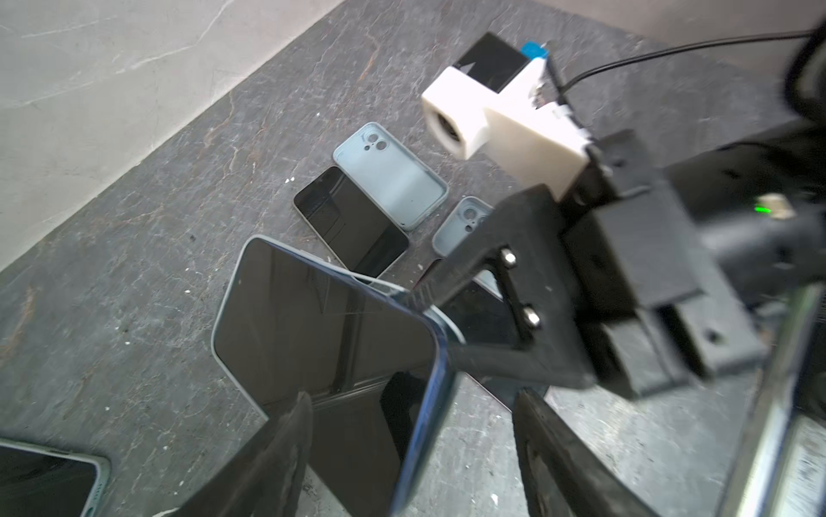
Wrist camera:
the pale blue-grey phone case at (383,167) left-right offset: 0.03 metres to the left
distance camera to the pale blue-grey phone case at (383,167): 0.36 metres
